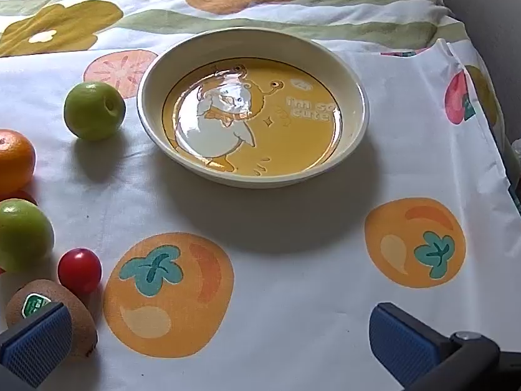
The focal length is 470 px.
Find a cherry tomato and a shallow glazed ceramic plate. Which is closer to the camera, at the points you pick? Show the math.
Cherry tomato: at (80, 270), depth ≈ 30.6 cm
Shallow glazed ceramic plate: at (250, 107), depth ≈ 42.3 cm
Depths: 30.6 < 42.3
Closer: cherry tomato
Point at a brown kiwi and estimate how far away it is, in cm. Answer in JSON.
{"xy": [84, 330], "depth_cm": 27.9}
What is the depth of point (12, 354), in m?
0.094
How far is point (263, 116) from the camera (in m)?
0.415
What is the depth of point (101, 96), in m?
0.378
